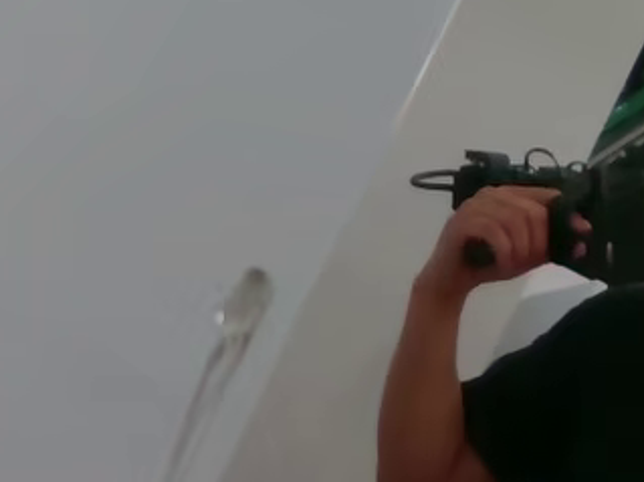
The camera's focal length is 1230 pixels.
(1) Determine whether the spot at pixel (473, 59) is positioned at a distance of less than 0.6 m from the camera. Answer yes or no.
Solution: no
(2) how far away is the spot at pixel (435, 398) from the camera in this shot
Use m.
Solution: 1.04 m
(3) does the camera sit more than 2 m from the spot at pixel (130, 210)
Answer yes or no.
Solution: no
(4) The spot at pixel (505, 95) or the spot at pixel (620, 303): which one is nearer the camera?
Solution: the spot at pixel (620, 303)
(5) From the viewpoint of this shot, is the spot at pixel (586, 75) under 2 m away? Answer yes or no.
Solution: yes
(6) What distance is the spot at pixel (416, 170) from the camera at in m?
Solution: 1.48 m
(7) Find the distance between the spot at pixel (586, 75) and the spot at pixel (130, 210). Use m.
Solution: 0.95 m
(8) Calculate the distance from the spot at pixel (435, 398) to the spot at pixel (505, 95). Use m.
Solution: 0.58 m
